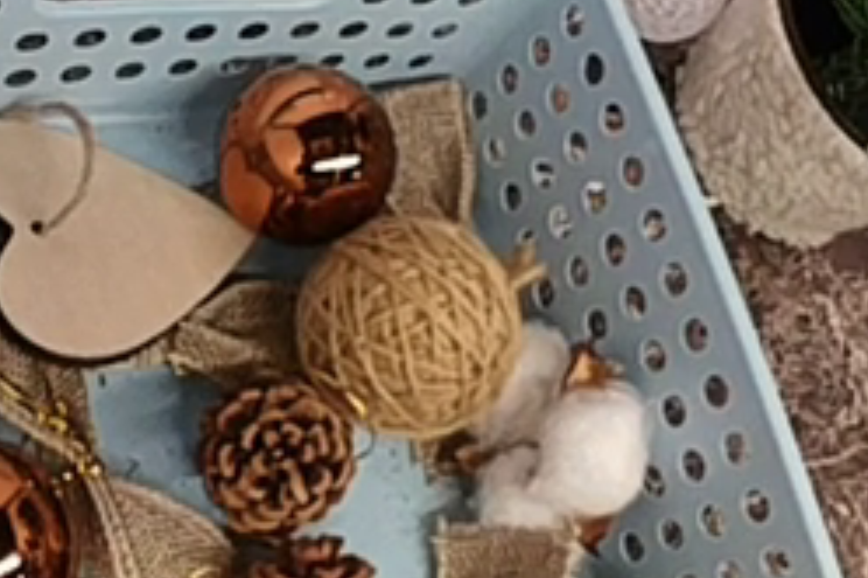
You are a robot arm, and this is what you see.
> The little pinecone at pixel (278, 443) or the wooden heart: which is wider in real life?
wooden heart
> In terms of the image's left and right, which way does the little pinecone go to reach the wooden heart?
left
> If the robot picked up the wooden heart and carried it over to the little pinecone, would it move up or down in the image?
down
